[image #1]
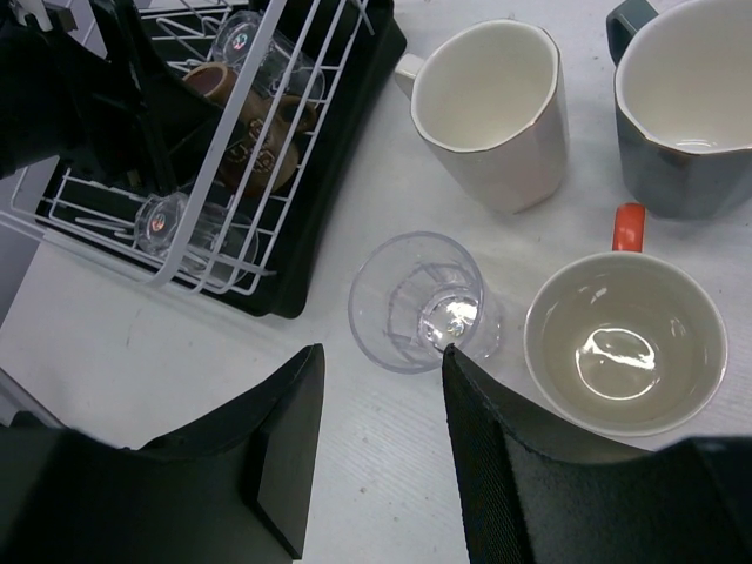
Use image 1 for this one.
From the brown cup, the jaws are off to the right as seen in the photo.
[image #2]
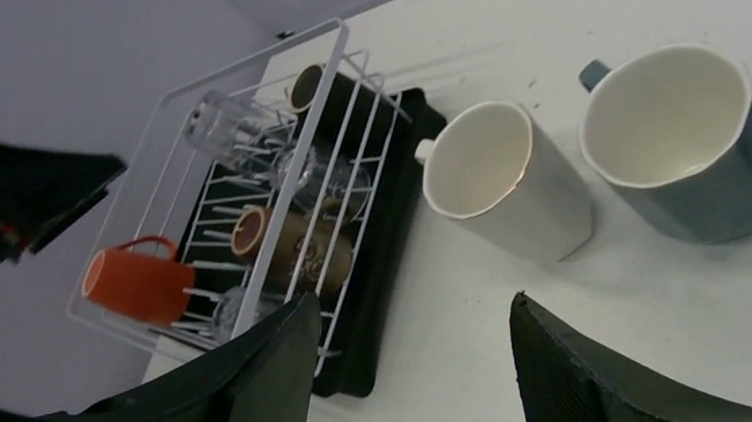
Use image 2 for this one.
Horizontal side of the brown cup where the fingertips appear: right
